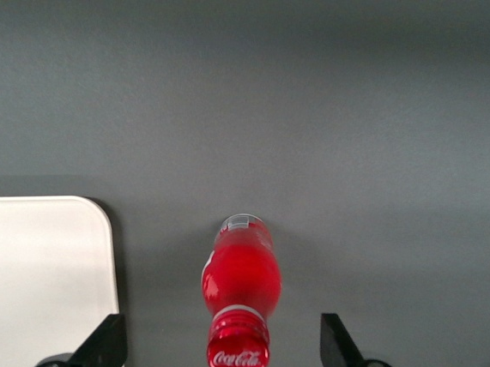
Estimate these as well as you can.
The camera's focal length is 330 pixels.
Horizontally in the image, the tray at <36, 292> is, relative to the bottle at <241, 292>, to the left.
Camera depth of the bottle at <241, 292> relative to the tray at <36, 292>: closer.
